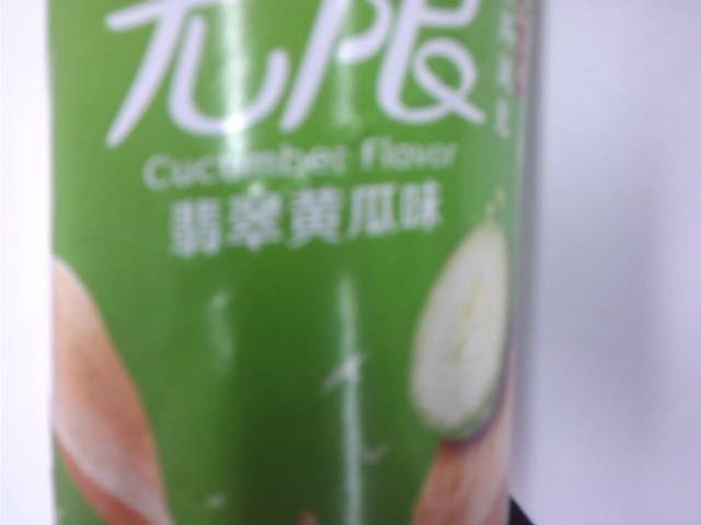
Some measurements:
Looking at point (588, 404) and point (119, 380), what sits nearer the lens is point (119, 380).
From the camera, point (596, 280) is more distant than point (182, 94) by 0.061 meters.
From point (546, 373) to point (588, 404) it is 0.012 meters.
